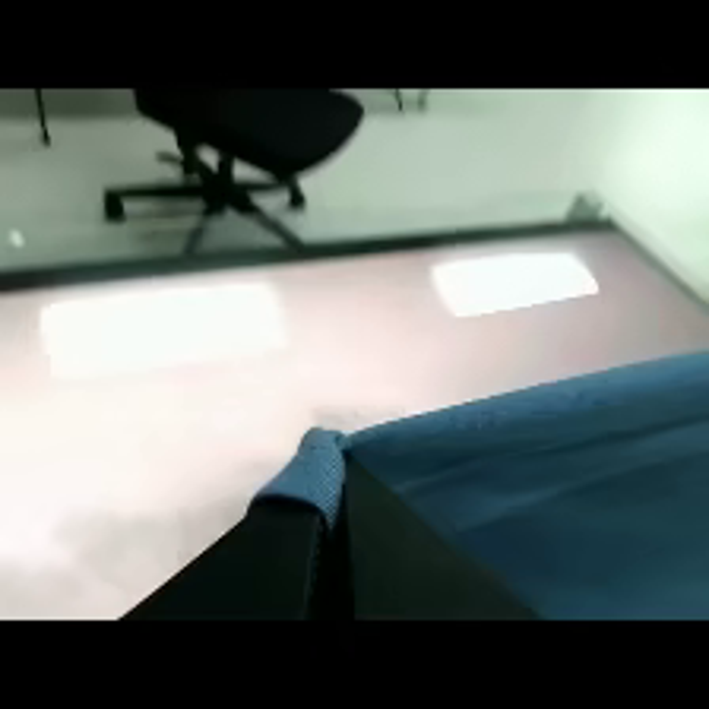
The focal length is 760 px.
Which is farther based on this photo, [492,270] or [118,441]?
[492,270]

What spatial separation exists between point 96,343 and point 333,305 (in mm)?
318

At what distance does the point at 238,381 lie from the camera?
892 mm

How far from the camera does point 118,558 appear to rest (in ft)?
2.31

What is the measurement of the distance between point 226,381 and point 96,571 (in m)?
0.28

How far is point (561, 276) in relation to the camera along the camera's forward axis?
120.5 centimetres

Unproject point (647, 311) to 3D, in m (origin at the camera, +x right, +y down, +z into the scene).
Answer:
(0.496, -0.086, 1.190)

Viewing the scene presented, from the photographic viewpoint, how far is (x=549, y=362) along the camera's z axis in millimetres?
1049

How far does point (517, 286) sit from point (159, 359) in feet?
1.86

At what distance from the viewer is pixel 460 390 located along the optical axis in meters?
0.97

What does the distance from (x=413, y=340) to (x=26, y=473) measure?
0.51m

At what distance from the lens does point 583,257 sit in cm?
126.2

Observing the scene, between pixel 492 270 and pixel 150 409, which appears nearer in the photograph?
pixel 150 409

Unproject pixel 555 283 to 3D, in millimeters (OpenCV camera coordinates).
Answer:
(352, -131, 1191)

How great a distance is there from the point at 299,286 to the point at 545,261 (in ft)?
1.44

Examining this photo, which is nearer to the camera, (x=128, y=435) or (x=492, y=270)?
(x=128, y=435)

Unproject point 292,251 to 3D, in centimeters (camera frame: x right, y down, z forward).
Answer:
(-5.4, -16.6, 109.5)

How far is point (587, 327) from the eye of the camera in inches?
44.31

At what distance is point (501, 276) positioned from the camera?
3.833ft

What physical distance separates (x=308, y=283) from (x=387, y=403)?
0.747ft

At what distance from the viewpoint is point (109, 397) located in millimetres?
832
